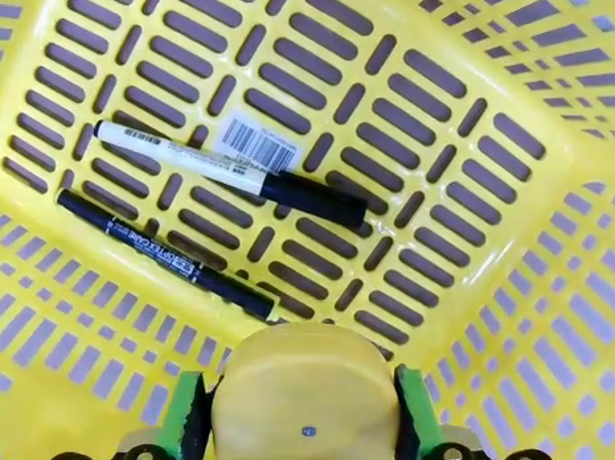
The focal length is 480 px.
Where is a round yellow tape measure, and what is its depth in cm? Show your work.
Pixel: (302, 407)
Edge pixels: (213, 398), (397, 404)
Span in pixels = sqrt((397 - 213)**2 + (404 - 398)**2) = 184 px
Real span ~ 4.9 cm
Distance from the camera = focal length * real span / span in pixels = 480 * 4.9 / 184 = 12.8 cm
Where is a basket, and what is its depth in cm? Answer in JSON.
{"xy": [558, 224], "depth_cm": 20.9}
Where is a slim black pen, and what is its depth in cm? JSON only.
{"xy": [163, 251], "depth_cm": 23.8}
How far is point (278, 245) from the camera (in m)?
0.243
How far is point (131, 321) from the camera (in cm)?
22.7
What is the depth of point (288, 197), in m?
0.221
